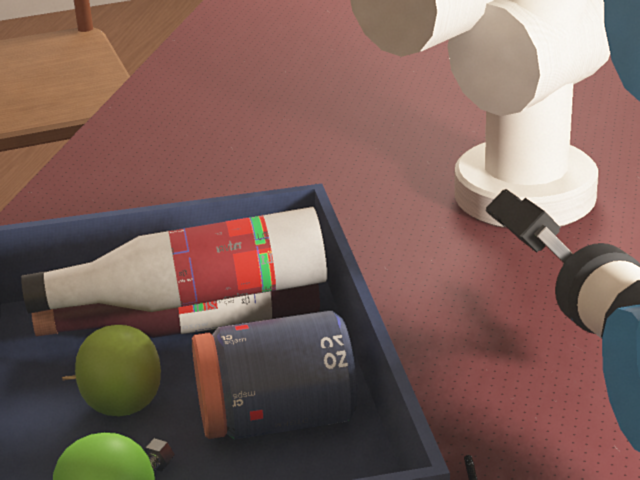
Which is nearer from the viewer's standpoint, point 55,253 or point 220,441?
point 220,441

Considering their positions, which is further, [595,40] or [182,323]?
[595,40]

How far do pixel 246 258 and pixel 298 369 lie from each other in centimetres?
11.7

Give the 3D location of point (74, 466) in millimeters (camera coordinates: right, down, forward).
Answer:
(-157, 145, 811)

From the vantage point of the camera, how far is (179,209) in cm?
109.7

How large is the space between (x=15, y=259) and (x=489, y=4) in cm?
46.5

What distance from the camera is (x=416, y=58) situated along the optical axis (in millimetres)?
1560

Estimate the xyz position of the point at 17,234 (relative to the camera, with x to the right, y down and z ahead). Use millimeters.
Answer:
(-257, -5, 1079)

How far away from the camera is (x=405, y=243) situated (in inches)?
46.17

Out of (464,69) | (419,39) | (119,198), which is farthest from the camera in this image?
(119,198)

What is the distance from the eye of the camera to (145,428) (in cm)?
94.8

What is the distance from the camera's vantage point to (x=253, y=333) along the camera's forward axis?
35.62 inches

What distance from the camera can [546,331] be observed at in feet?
3.41

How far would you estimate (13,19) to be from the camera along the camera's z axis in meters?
3.73

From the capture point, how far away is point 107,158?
1.36 m

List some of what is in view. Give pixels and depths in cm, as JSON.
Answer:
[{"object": "jar", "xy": [275, 375], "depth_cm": 88.8}]

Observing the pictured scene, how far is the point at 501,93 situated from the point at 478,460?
37.0 centimetres

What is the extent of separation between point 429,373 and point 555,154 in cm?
29.1
